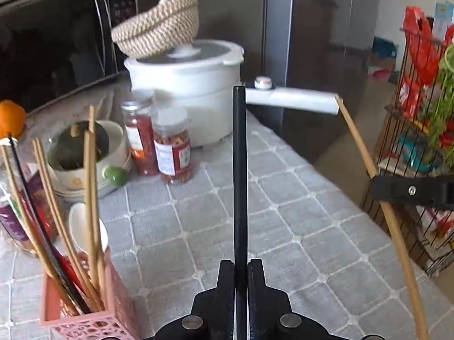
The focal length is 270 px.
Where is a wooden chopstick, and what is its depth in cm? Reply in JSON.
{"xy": [93, 302], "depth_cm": 23.3}
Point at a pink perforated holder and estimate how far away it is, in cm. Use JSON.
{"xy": [84, 332], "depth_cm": 20.2}
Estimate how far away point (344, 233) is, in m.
0.39
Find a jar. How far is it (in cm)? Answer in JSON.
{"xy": [172, 139], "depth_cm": 40.6}
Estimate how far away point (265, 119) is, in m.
0.71
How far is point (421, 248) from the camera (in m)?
0.49
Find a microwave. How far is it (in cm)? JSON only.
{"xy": [37, 49], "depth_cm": 38.2}
